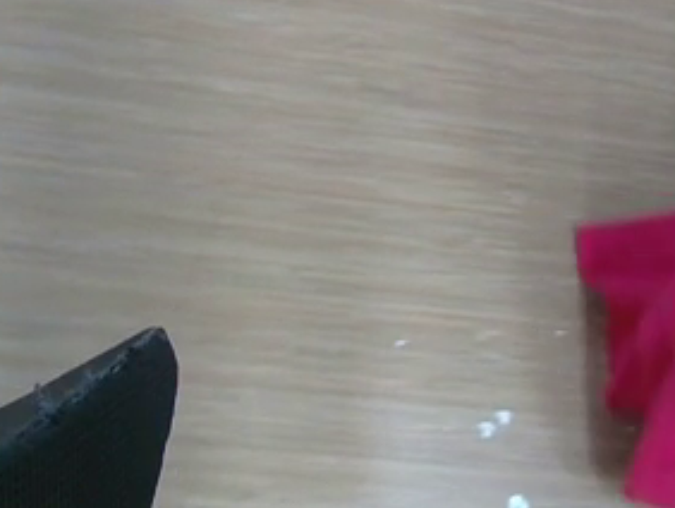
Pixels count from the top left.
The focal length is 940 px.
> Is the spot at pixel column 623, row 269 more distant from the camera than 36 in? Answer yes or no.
No.
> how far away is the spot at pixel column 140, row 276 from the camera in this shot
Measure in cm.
46.1 cm.
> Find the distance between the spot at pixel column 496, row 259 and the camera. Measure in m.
0.472 m.
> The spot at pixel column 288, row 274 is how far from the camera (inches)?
18.3 in.
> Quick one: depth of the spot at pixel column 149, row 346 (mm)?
148 mm.
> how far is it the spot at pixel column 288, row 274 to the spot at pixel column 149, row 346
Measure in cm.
31.7 cm.
